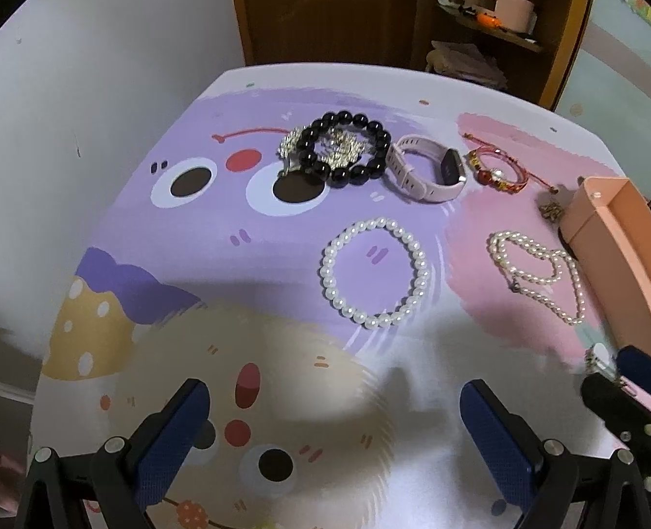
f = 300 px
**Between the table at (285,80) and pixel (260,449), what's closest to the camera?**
pixel (260,449)

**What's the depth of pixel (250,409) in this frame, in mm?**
144

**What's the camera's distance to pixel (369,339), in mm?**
164

